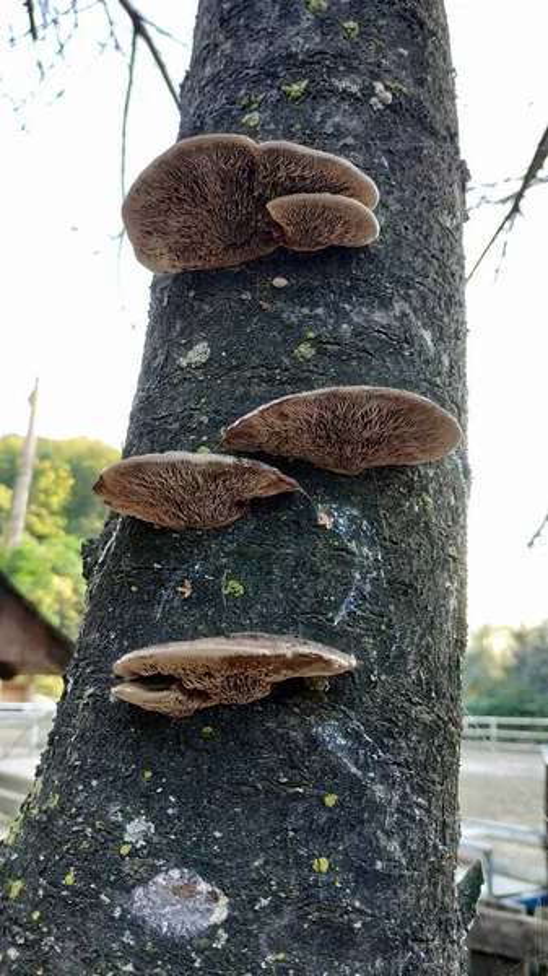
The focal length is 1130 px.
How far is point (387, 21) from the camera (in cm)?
82.6
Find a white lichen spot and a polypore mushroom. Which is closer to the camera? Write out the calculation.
White lichen spot: at (179, 903), depth ≈ 56.9 cm
Polypore mushroom: at (226, 200), depth ≈ 71.7 cm
Compare the depths: 56.9 < 71.7
Closer: white lichen spot
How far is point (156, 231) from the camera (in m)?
0.741
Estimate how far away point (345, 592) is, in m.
0.635
